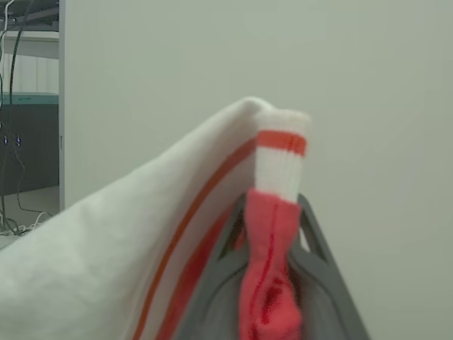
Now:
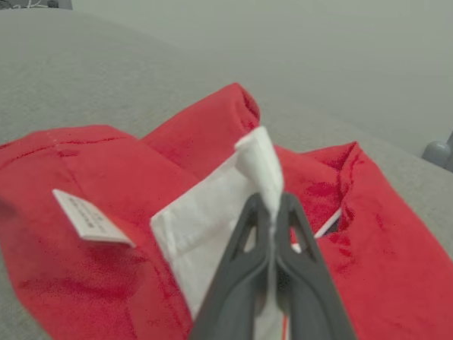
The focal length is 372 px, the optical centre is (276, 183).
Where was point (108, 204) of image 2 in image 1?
out of view
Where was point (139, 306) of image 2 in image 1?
out of view
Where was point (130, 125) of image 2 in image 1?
out of view
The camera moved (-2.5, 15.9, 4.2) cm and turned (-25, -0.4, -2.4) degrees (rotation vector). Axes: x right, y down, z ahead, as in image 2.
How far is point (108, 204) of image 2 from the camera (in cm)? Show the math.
Match in image 1: out of view, so can't triangulate
Depth ≈ 16.9 cm
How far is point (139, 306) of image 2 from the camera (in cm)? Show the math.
Match in image 1: out of view, so can't triangulate
Depth ≈ 15.2 cm
